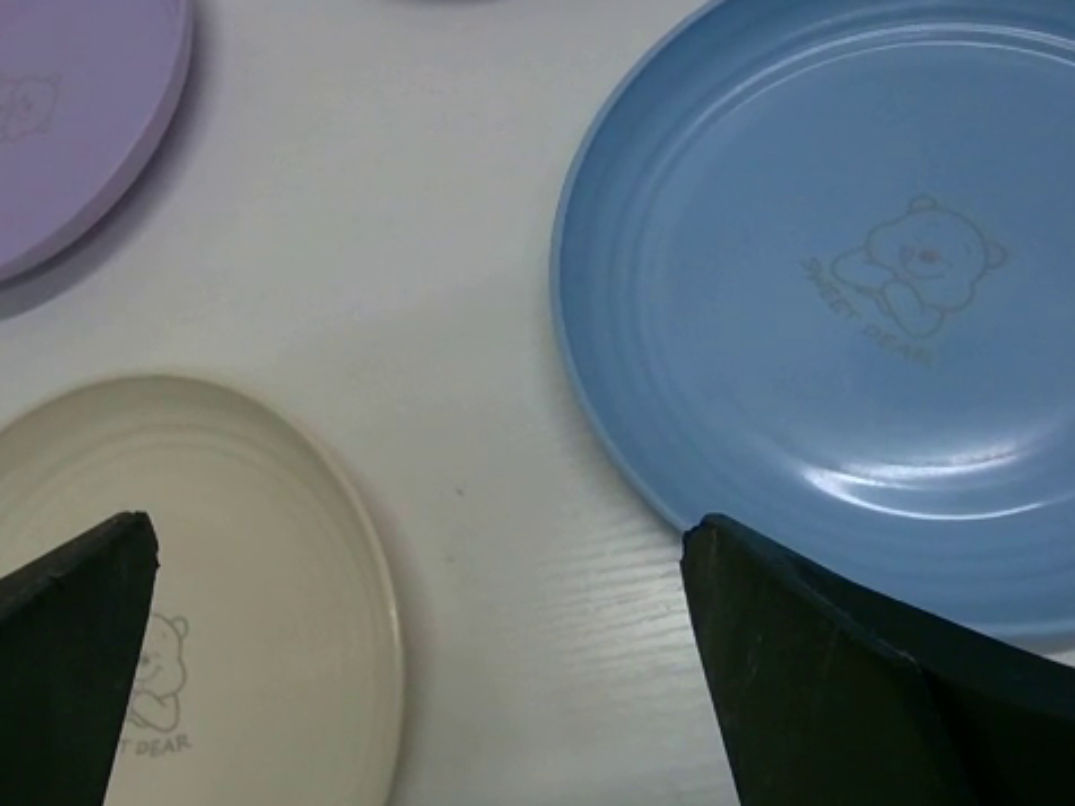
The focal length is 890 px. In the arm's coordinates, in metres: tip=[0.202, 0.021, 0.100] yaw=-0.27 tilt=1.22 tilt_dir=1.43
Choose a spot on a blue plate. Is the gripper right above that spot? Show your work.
Blue plate: at (868, 281)
Where the gripper would land: (555, 608)
Error right in the picture ~ 0.095 m
Error up in the picture ~ 0.084 m
Picture right, in the arm's axes = (cos(yaw), sin(yaw)) = (cos(-0.27), sin(-0.27)) = (0.964, -0.267)
Picture up, in the arm's axes = (-sin(yaw), cos(yaw)) = (0.267, 0.964)
Move = error right * picture right + error up * picture up = 0.095 * (0.964, -0.267) + 0.084 * (0.267, 0.964) = (0.114, 0.056) m
Goal = tip + move = (0.202, 0.021) + (0.114, 0.056) = (0.316, 0.077) m
Length of the move = sqrt(0.114**2 + 0.056**2) = 0.127 m
Lined up (within 0.02 m)? 0.127 >= 0.02, so no
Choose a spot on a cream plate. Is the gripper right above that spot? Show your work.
Cream plate: at (213, 619)
Where the gripper would land: (555, 608)
Error right in the picture ~ -0.109 m
Error up in the picture ~ 0.000 m
Picture right, in the arm's axes = (cos(yaw), sin(yaw)) = (cos(-0.27), sin(-0.27)) = (0.964, -0.267)
Picture up, in the arm's axes = (-sin(yaw), cos(yaw)) = (0.267, 0.964)
Move = error right * picture right + error up * picture up = -0.109 * (0.964, -0.267) + 0.000 * (0.267, 0.964) = (-0.105, 0.029) m
Goal = tip + move = (0.202, 0.021) + (-0.105, 0.029) = (0.097, 0.050) m
Length of the move = sqrt((-0.105)**2 + 0.029**2) = 0.109 m
Lined up (within 0.02 m)? 0.109 >= 0.02, so no
